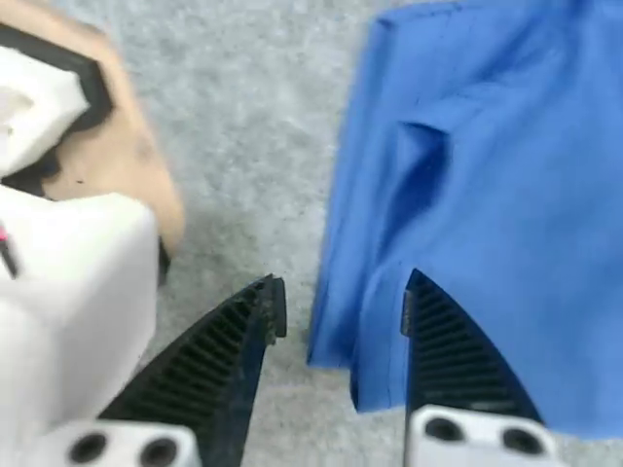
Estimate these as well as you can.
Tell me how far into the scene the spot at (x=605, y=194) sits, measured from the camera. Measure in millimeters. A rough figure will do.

128 mm from the camera.

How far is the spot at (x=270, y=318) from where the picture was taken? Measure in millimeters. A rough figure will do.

122 mm from the camera.

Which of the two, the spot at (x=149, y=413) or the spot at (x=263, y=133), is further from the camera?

the spot at (x=263, y=133)

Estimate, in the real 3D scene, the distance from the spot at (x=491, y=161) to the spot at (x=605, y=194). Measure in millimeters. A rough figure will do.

Best guess: 36 mm.

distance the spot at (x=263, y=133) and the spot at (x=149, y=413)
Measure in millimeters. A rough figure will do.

I get 76 mm.

